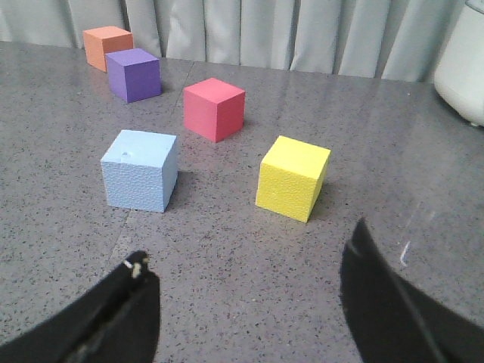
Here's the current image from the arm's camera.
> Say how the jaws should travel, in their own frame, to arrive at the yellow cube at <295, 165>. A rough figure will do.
5 cm to the right, 5 cm down, 26 cm forward
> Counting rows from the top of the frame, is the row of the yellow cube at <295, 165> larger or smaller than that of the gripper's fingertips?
smaller
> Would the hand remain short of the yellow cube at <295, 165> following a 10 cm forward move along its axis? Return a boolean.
true
